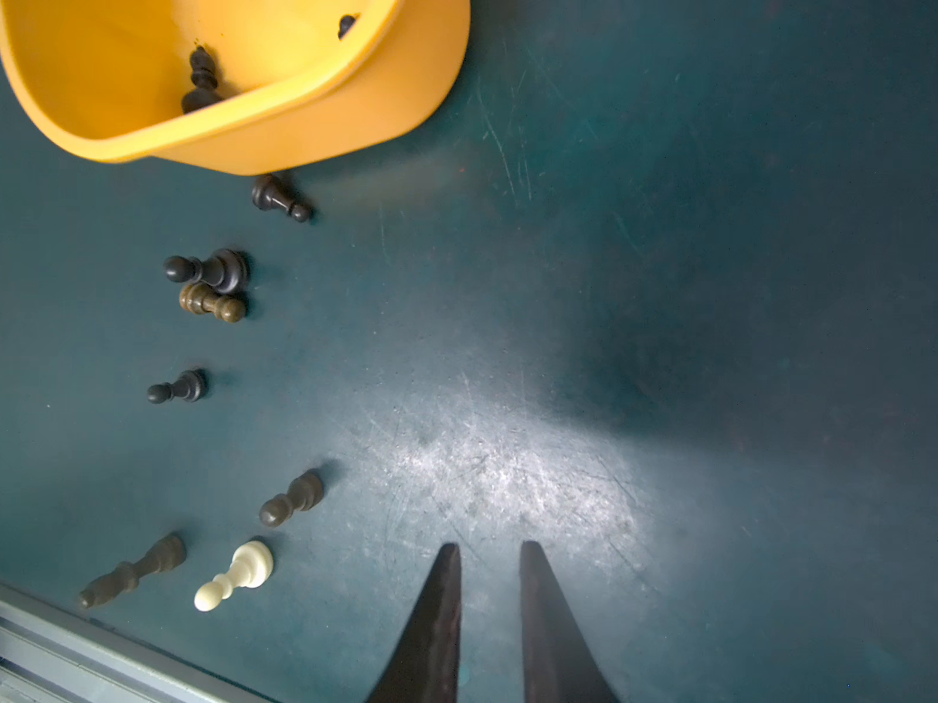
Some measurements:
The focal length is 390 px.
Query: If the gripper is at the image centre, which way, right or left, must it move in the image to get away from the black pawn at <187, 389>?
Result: right
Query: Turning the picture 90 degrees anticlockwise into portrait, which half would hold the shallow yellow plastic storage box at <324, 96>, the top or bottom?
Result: bottom
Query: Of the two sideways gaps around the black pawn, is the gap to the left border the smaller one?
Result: yes
